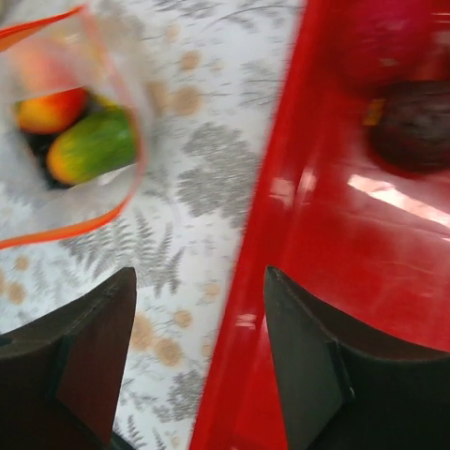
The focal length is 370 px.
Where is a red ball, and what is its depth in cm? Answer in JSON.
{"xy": [384, 39], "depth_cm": 23.2}
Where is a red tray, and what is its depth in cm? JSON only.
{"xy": [401, 252], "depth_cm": 28.5}
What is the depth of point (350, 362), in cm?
6.3
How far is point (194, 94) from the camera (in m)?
0.354
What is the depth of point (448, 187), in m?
0.271
